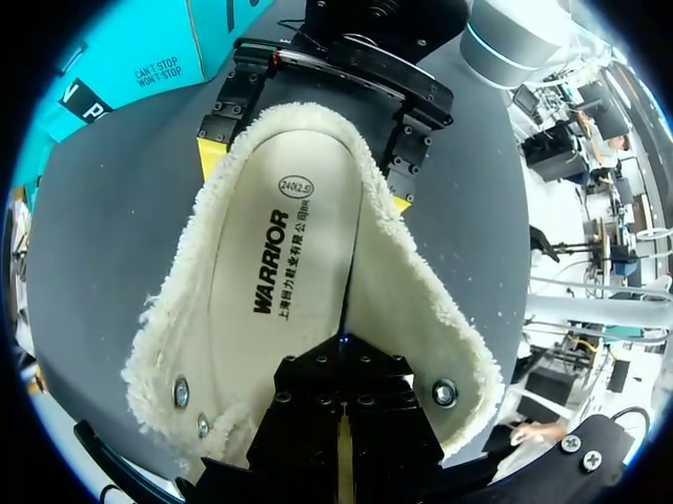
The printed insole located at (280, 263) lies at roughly 10.0 centimeters from the camera.
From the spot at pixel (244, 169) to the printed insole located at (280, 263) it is 4.7 centimeters.
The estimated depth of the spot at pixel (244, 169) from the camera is 9.0 centimeters.
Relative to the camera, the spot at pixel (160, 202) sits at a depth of 10.6 centimeters.
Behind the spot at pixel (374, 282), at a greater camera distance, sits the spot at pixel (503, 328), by 7.9 centimeters.
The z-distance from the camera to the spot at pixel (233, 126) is 8.6 centimeters.
